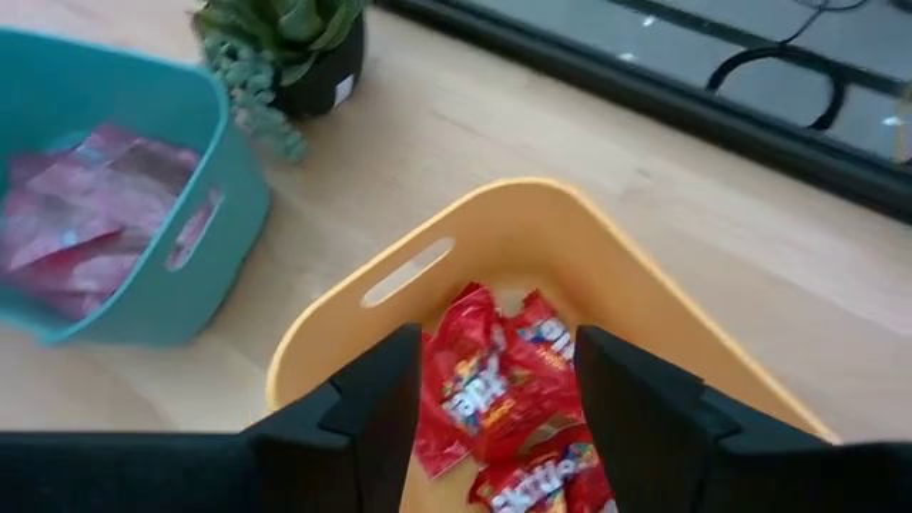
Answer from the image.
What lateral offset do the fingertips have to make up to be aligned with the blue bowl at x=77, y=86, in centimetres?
left 24.5 centimetres
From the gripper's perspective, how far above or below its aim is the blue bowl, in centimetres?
up 5.7 centimetres
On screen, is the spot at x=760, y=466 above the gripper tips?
no
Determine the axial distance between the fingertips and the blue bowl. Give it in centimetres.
20.1 centimetres
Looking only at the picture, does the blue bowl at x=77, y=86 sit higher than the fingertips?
yes
